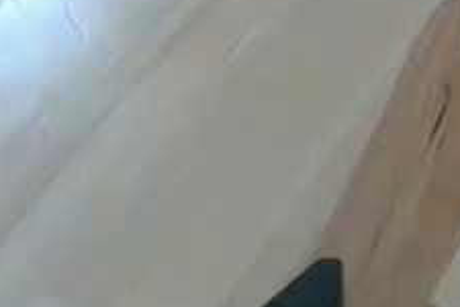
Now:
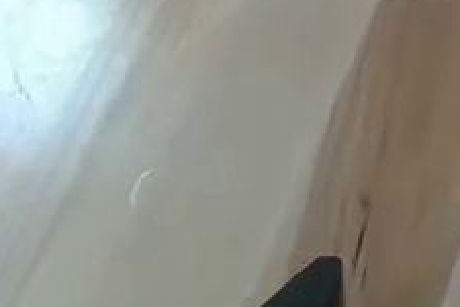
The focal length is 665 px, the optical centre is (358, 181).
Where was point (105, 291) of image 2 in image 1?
[200, 121]
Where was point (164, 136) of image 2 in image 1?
[271, 13]
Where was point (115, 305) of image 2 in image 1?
[209, 133]
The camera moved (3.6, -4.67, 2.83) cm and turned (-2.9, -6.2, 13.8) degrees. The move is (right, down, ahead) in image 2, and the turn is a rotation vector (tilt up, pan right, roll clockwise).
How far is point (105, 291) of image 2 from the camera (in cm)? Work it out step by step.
Same point in image 1: (200, 121)
Lens distortion: small
Without the rotation = (200, 121) rotated by (2.9, 6.2, -13.8) degrees = (260, 119)
Parallax in y = 119 - 291 = -172 px
Pixels from centre = 119 - 181 = -62 px
Depth = (focal length · move down - pixels from centre · move ahead) / parallax = (665 · (-4.67) - (-62) · 2.83) / (-172) = (-3105.55 - (-175.46)) / (-172) = -2930.09 / (-172) = 17.0 cm
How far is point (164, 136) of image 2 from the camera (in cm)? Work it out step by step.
Same point in image 1: (271, 13)
Lens distortion: small
Without the rotation = (271, 13) rotated by (2.9, 6.2, -13.8) degrees = (301, -4)
Parallax in y = -4 - 136 = -140 px
Pixels from centre = -4 - 181 = -185 px
Depth = (focal length · move down - pixels from centre · move ahead) / parallax = (665 · (-4.67) - (-185) · 2.83) / (-140) = (-3105.55 - (-523.55)) / (-140) = -2582 / (-140) = 18.4 cm
